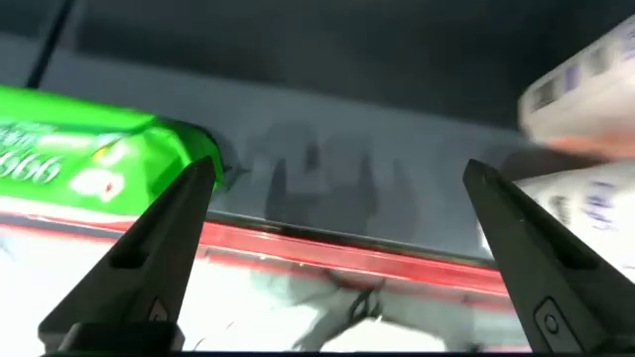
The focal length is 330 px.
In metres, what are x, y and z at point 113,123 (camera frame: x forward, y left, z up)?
(0.194, 0.121, 0.034)

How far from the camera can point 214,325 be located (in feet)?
0.96

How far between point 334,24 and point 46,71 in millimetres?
285

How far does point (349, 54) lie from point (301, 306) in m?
0.25

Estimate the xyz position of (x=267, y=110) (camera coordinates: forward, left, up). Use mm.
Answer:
(314, 47, 67)

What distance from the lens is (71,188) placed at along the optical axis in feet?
0.62

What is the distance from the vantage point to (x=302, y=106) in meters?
0.32

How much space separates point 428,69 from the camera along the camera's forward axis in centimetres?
34.0

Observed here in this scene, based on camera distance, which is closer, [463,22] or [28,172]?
[28,172]

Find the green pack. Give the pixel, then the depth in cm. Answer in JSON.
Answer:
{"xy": [80, 163], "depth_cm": 19.0}

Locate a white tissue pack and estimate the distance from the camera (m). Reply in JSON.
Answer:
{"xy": [585, 198], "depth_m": 0.195}

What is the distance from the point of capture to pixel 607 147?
0.983ft

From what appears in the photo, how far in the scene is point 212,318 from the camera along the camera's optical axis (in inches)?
11.48

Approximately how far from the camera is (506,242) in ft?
0.33

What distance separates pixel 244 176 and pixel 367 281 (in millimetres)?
147

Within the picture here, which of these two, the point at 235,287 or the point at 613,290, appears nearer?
the point at 613,290

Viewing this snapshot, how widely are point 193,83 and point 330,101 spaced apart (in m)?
0.13

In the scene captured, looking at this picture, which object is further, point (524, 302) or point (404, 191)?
point (404, 191)

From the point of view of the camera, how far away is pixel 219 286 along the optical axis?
29.4 centimetres
